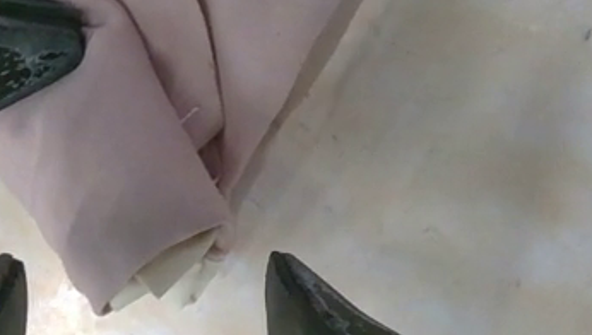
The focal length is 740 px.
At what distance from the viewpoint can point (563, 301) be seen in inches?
6.14

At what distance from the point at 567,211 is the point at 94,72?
103 mm

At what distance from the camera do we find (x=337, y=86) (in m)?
0.162

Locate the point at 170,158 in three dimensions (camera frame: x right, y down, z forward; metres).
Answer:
(-0.027, -0.002, 0.157)

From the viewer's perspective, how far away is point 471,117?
0.504 feet

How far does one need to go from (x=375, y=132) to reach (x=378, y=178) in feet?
0.033

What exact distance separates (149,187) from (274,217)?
1.34 inches

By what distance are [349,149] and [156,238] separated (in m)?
0.046

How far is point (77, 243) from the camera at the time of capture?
157 mm

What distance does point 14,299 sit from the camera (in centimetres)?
12.1

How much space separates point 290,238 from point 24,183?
0.215 ft

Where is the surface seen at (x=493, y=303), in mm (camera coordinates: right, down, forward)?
(40, 28, 161)

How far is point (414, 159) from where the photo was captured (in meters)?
0.160

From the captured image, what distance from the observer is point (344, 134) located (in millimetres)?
164

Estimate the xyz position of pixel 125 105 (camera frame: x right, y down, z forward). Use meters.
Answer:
(-0.038, -0.014, 0.162)

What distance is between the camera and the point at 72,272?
160 millimetres

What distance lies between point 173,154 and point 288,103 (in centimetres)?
2.8

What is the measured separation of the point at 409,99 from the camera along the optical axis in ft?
0.515
